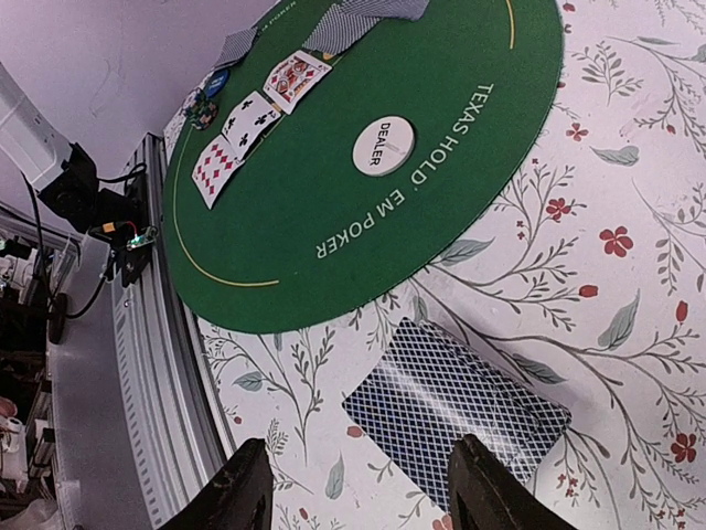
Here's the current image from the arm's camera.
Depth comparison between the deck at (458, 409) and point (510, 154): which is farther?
Point (510, 154) is the more distant one.

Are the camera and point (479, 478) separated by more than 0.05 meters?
Yes

